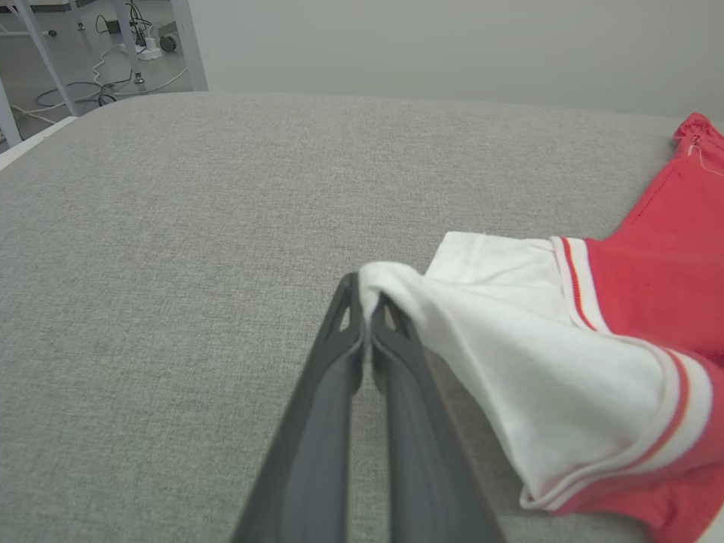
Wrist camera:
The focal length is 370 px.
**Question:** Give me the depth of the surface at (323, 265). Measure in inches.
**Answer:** approximately 8 inches

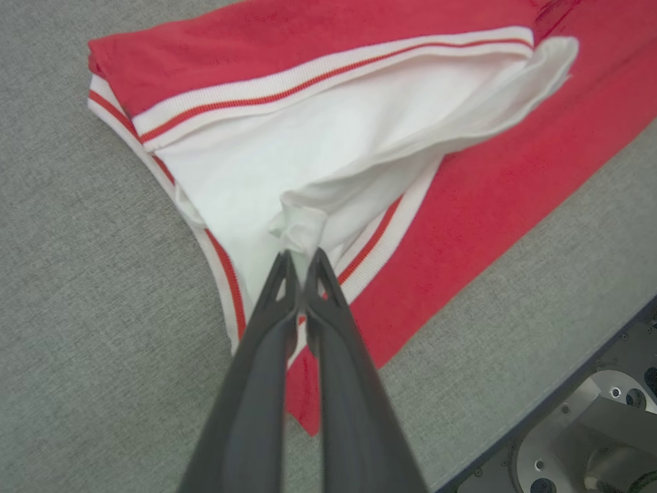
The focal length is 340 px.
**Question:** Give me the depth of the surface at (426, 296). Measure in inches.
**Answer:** approximately 6 inches

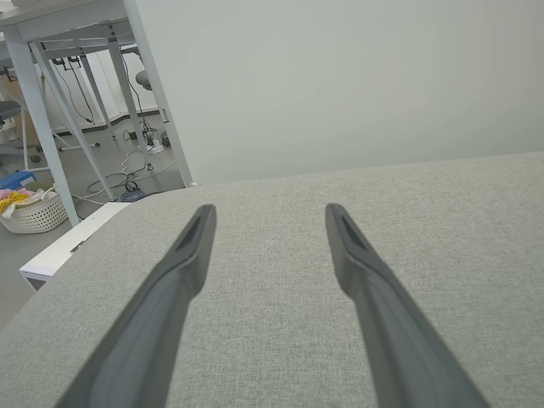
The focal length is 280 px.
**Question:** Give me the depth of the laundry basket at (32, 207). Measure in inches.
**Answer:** approximately 44 inches

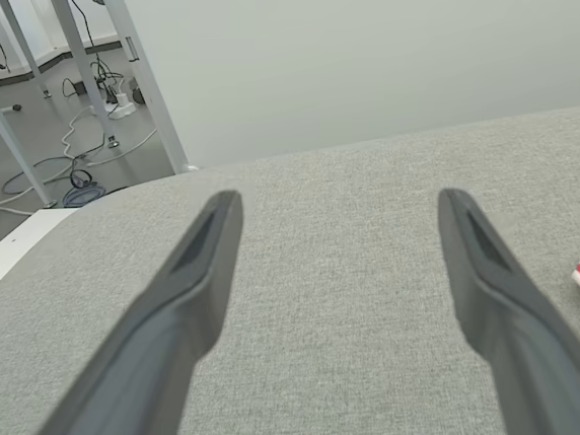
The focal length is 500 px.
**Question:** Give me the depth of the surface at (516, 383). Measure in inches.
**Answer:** approximately 3 inches

